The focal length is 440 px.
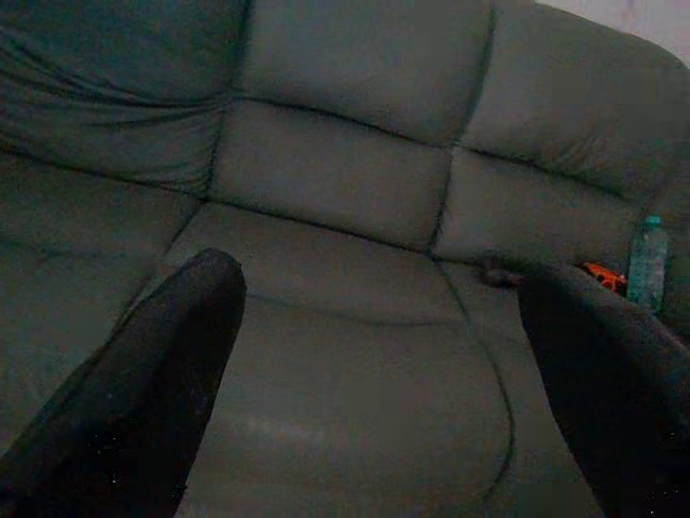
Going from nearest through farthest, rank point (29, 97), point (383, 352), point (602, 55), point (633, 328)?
1. point (633, 328)
2. point (383, 352)
3. point (29, 97)
4. point (602, 55)

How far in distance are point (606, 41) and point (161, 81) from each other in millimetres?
924

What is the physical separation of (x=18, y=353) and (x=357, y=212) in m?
0.63

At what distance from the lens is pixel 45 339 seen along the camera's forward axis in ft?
1.59

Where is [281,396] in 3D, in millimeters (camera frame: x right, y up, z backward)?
(-75, -169, -517)

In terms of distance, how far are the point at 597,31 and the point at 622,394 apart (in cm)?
110.8

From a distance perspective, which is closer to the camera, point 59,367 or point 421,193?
point 59,367

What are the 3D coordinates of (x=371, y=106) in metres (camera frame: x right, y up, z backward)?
(0.055, 0.311, -0.922)

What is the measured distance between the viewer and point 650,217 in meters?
1.02

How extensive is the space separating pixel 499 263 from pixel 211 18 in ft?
2.50

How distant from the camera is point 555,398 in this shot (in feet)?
0.28

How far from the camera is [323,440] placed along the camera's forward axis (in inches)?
20.31

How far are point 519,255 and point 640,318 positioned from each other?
963mm

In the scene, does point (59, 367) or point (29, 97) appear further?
point (29, 97)

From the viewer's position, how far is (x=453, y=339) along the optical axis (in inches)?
26.68

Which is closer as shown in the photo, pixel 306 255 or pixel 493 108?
pixel 306 255

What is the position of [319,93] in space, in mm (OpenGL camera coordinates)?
(-54, 334, -910)

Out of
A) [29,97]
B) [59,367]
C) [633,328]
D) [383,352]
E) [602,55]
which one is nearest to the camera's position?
[633,328]

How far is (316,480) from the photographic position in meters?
0.53

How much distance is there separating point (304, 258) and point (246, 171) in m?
0.26

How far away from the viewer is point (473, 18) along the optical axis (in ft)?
2.94

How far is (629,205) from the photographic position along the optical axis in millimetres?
1026

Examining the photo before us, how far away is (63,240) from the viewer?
63.5 cm
